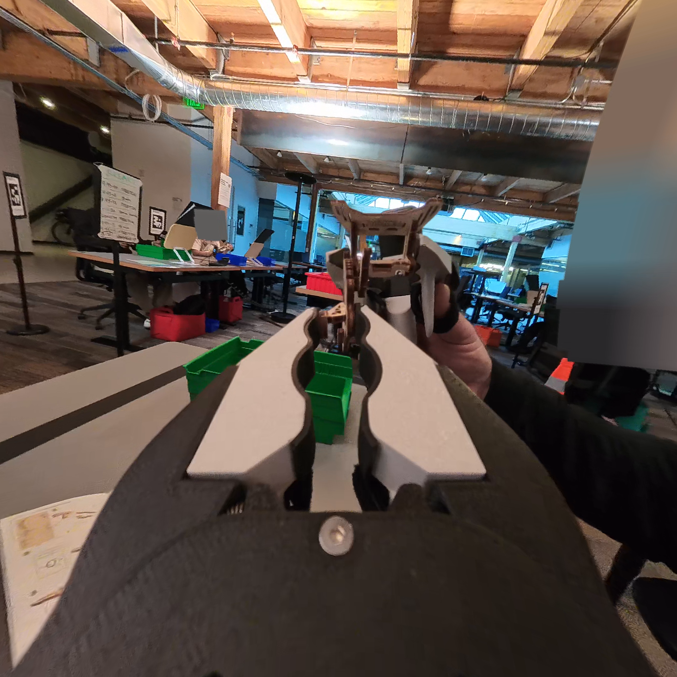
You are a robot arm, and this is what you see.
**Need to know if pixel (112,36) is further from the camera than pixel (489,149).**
No

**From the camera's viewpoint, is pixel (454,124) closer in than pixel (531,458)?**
No

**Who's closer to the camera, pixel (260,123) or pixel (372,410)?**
Pixel (372,410)

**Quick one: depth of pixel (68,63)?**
~4.2 meters

